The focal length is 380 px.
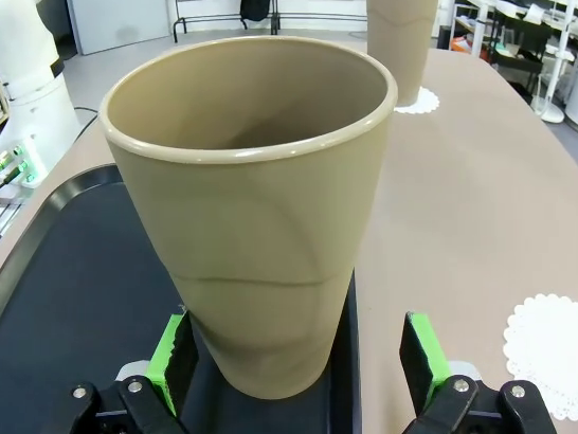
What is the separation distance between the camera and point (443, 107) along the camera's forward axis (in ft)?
1.448

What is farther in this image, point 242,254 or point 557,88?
point 557,88

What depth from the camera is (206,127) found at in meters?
0.149

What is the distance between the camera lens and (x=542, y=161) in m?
0.360

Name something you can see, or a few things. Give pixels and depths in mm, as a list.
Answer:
- spare coaster [564, 354]: 195 mm

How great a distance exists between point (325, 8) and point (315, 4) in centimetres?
10.5

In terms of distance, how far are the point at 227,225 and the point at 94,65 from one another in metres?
3.950

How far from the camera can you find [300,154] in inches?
3.01

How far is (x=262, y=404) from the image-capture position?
0.617 ft

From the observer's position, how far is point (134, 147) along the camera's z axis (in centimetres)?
8.0

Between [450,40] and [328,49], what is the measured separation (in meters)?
3.172

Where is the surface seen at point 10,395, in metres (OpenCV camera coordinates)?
(-0.178, 0.114, 0.179)

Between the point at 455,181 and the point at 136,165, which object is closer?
the point at 136,165

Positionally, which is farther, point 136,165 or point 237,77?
point 237,77

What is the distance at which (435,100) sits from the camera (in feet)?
1.499

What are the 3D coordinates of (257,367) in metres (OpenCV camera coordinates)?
(-0.013, 0.065, 0.156)

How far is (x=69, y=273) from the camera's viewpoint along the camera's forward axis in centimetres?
25.6

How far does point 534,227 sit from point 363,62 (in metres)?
0.256
